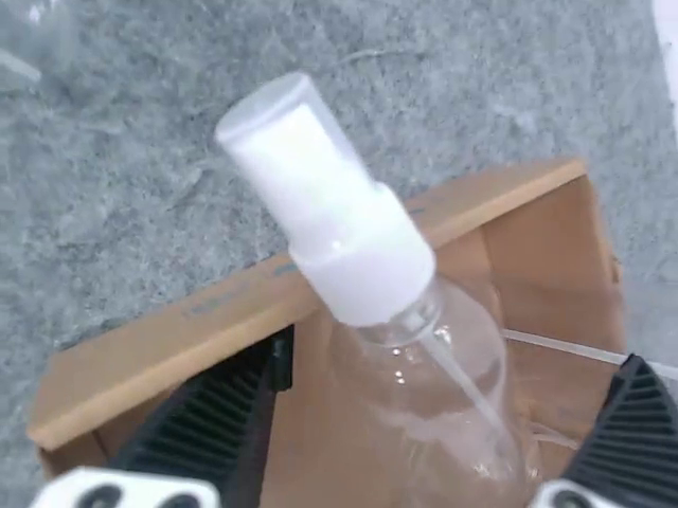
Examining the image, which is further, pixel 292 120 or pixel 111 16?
pixel 111 16

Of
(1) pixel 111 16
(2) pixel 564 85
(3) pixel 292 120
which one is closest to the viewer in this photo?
(3) pixel 292 120

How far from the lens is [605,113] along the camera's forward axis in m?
0.231

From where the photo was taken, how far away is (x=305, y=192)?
83 millimetres

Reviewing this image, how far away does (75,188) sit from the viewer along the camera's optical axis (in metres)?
0.134

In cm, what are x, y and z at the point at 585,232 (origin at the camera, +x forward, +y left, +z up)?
(15.7, -7.7, 0.8)

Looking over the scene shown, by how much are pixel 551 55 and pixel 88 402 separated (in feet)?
0.720

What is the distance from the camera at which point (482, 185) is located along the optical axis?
158 mm

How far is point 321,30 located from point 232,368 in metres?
0.120

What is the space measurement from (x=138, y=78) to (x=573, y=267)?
0.500 ft

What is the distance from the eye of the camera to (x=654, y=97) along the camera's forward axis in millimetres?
246

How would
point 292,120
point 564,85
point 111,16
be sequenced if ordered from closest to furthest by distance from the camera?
point 292,120 → point 111,16 → point 564,85

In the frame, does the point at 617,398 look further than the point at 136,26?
No

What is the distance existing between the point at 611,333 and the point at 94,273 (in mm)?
165

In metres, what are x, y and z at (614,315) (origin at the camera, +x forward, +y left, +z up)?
(0.162, -0.090, -0.020)

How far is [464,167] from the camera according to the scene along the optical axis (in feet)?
0.634

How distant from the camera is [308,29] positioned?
16.2 cm

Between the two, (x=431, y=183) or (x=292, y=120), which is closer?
(x=292, y=120)

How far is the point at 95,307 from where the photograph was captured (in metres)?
0.135

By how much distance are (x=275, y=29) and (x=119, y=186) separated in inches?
2.82

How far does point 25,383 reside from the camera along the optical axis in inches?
5.05

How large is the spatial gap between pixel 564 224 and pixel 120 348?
14.0 centimetres

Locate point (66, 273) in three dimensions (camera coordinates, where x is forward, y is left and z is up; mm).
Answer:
(132, 78, -5)
